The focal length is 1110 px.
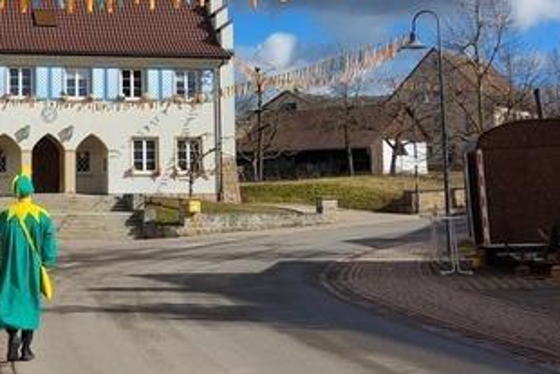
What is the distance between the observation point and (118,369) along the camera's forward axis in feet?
33.4

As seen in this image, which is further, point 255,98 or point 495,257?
point 255,98

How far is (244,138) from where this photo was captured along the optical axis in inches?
2894

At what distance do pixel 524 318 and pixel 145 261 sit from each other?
1369 centimetres

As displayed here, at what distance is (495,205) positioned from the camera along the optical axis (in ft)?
68.4

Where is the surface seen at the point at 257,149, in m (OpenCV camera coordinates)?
(-1.36, -2.28, 66.67)

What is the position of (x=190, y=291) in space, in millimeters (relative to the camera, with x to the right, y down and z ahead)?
(-1481, 1728, 18398)

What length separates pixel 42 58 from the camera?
4529 cm

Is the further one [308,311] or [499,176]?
[499,176]

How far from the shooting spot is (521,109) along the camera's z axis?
2039 inches

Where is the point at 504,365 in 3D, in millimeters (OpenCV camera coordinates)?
(2074, 1649, 10618)

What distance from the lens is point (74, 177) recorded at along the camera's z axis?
46.4 meters

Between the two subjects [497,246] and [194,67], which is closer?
[497,246]

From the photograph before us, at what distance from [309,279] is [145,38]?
91.4 feet

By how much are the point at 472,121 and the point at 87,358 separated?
43633 mm

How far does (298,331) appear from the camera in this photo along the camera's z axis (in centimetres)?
1310

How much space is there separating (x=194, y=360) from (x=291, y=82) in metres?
29.2

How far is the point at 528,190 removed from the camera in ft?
67.8

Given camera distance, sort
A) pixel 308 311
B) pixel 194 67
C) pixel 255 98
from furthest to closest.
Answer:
pixel 255 98
pixel 194 67
pixel 308 311

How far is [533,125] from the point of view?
20.8 m

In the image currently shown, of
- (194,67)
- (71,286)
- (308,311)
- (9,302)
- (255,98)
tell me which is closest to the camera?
(9,302)

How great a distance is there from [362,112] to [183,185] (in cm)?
2638

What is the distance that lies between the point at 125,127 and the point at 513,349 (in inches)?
1408
